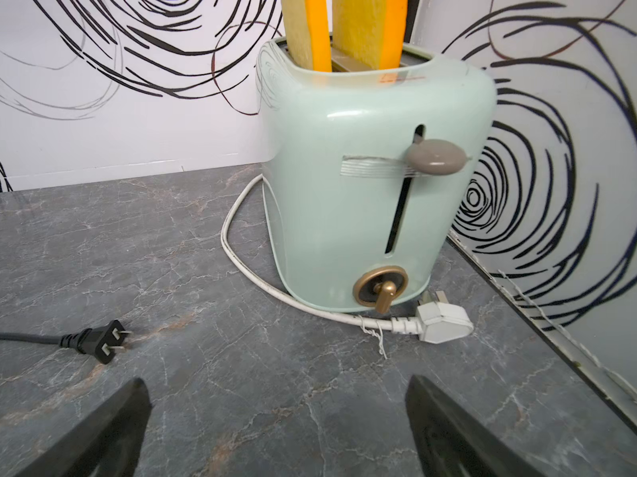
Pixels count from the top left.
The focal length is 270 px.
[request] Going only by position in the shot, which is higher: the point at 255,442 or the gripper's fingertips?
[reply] the gripper's fingertips
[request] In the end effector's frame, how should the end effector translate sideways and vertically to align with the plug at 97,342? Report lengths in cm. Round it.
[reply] 14cm to the left and 6cm down
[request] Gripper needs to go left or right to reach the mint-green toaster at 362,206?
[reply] right
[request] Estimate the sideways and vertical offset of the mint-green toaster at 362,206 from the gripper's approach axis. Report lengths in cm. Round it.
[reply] 5cm to the right and 4cm up
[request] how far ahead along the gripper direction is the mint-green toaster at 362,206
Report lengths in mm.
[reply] 80mm
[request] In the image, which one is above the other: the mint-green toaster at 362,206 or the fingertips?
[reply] the mint-green toaster at 362,206
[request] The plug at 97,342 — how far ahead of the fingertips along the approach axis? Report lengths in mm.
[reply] 81mm
